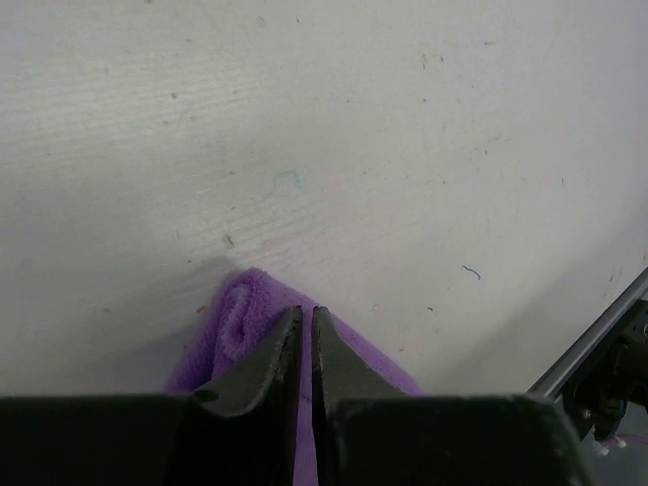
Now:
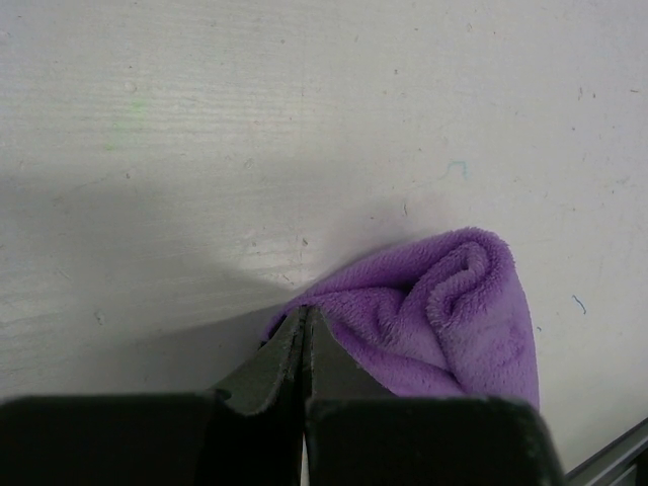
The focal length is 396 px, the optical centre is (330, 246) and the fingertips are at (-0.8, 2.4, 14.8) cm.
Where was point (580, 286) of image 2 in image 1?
[469, 254]
